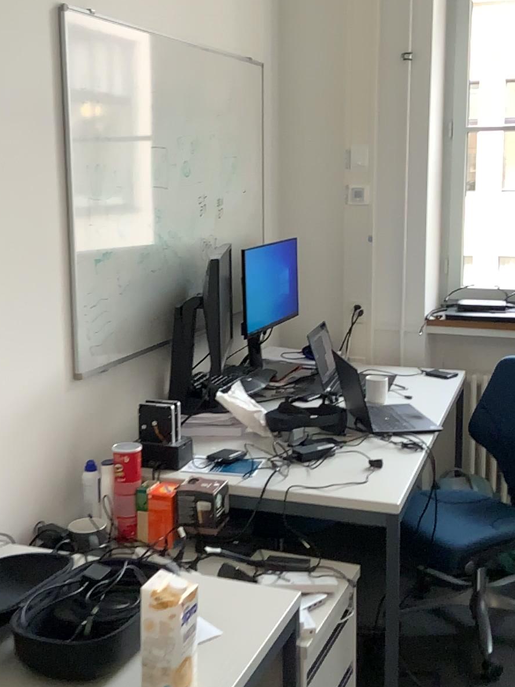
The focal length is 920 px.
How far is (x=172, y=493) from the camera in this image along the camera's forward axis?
2454 mm

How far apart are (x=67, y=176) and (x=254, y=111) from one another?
5.01ft

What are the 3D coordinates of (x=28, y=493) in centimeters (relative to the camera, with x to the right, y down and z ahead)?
(-61, 40, 246)

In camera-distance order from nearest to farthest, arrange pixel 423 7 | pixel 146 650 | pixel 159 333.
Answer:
pixel 146 650 → pixel 159 333 → pixel 423 7

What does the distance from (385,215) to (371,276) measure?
0.27 meters

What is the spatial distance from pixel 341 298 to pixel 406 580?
1365 mm

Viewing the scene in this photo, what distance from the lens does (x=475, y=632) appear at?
10.4 feet

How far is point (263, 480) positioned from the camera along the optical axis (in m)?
2.52

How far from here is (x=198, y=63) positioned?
3.24 metres

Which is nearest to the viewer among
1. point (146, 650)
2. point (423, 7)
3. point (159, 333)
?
point (146, 650)

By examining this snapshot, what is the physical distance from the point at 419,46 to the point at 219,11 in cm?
94

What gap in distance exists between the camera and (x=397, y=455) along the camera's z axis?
2754 mm

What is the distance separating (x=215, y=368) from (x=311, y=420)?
453 millimetres

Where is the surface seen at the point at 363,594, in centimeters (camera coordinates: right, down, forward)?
(27, 64, 240)

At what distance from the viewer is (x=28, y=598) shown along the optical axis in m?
1.77

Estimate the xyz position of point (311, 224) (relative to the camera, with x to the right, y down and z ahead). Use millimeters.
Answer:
(237, -526, 4067)

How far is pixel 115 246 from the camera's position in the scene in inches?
108

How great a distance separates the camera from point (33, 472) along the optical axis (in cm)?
248

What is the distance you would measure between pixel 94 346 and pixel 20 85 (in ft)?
2.56

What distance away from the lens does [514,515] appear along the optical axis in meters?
3.19

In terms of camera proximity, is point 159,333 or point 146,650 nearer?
point 146,650
